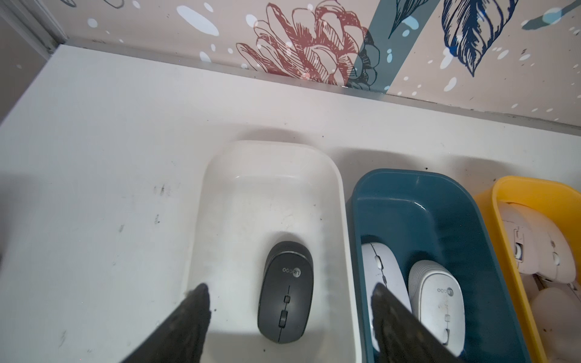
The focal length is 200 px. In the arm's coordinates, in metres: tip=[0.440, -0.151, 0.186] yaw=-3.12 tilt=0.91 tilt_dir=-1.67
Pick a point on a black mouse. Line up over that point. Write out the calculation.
Black mouse: pixel (285, 300)
Spot straight below the gripper: (268, 284)
Offset right in the image ≈ 0.019 m
Offset up in the image ≈ -0.015 m
Image right, in the arm's axes = (cos(yaw), sin(yaw)) = (cos(-3.12), sin(-3.12)) = (-1.000, -0.022)
Image up, in the arm's axes = (-sin(yaw), cos(yaw)) = (0.022, -1.000)
Move = offset right × image right + offset up × image up = 0.019 × (-1.000, -0.022) + (-0.015) × (0.022, -1.000) = (-0.019, 0.015) m
New position = tip + move = (0.440, -0.151) + (-0.019, 0.015) = (0.421, -0.136) m
Length of the move = √((-0.019)² + 0.015²) = 0.024 m
Lined up already (within 0.02 m)? 0.024 ≥ 0.02, so no
